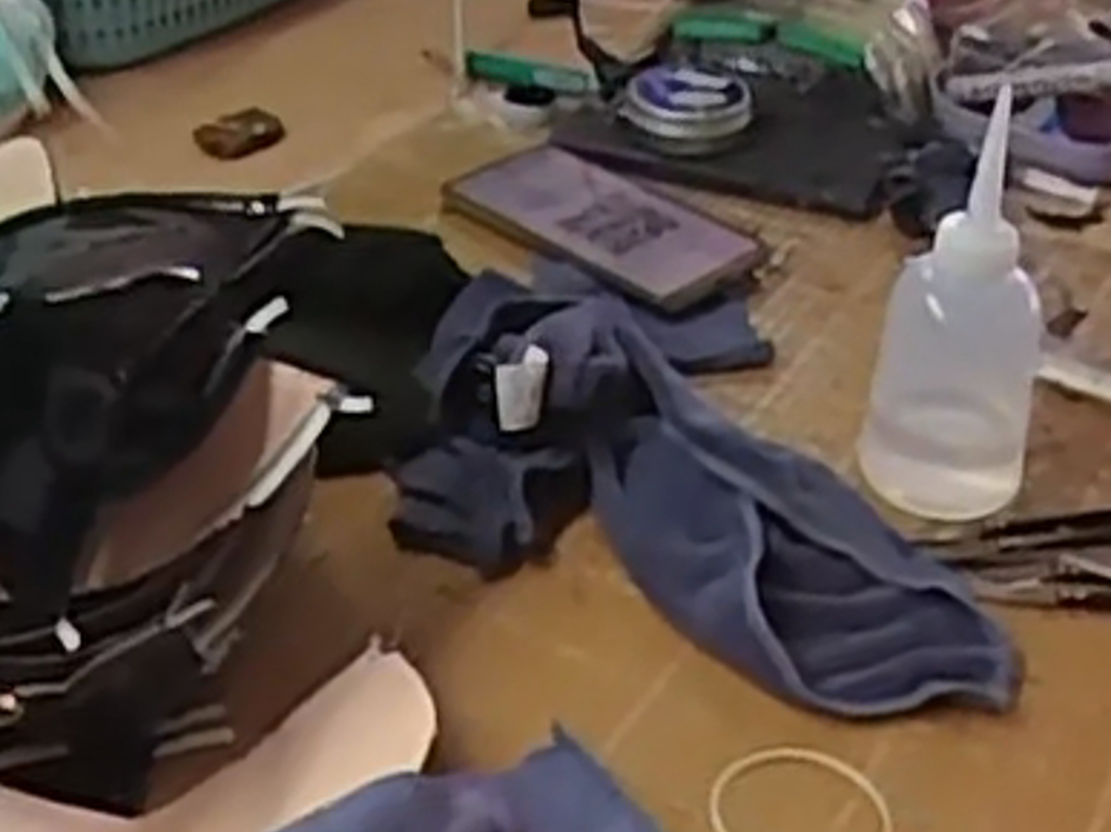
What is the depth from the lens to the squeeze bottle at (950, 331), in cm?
64.7
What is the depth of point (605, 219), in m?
0.818
